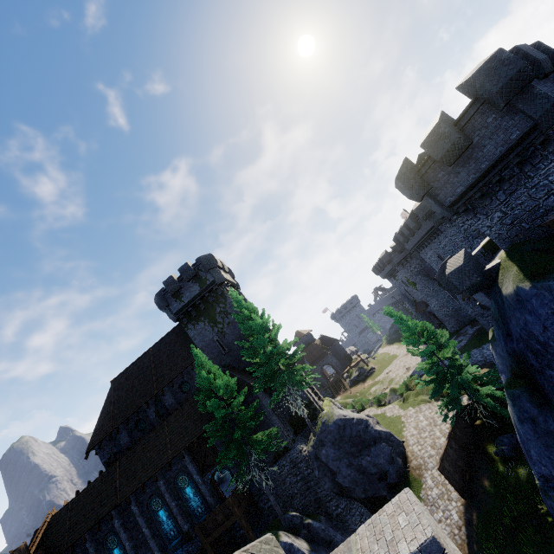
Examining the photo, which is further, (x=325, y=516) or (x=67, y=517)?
(x=67, y=517)

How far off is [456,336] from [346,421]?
3197 cm

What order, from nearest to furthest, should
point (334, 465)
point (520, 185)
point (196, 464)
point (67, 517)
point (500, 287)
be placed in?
1. point (520, 185)
2. point (500, 287)
3. point (334, 465)
4. point (196, 464)
5. point (67, 517)

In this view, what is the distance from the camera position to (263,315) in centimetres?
2322

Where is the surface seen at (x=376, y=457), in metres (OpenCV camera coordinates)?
(7.26, 13.11, 20.12)

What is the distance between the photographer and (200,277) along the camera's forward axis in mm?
29984

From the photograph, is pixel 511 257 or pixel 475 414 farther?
pixel 475 414

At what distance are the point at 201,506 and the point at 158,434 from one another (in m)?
7.12

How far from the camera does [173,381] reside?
2877 cm

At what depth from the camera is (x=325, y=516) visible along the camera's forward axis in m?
20.4

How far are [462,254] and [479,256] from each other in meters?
5.10

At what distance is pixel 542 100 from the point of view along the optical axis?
10766mm

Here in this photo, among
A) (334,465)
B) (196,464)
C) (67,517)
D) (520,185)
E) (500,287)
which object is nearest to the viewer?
(520,185)

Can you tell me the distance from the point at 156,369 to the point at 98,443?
28.8ft

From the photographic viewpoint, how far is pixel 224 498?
76.3ft

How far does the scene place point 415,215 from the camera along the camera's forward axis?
33125 mm

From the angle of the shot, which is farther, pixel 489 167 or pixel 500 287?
pixel 500 287

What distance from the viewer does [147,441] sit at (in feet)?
85.8

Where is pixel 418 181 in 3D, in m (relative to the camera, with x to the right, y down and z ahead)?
(7.78, -5.26, 15.23)

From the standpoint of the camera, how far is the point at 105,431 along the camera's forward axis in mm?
28703

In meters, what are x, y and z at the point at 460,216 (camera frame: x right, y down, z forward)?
(20.09, -6.57, 30.25)

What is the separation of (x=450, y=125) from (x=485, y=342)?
3120 centimetres

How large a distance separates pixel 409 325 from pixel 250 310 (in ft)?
41.5
